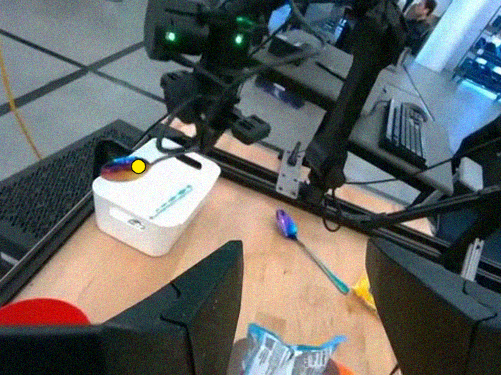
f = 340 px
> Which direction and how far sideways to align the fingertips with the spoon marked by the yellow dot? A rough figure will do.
0.20 m left
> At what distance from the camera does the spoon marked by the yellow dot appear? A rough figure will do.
0.48 m
